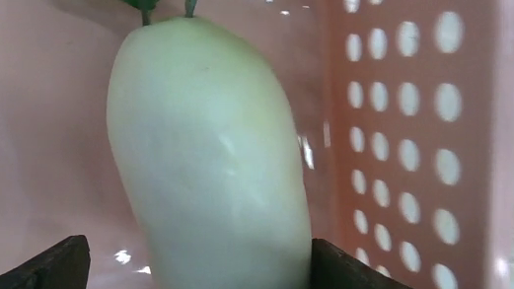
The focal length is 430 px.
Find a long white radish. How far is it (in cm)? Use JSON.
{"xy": [203, 136], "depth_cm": 10.3}
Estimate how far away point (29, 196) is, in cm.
16.8
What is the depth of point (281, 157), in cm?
11.1
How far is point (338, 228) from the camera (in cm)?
17.2
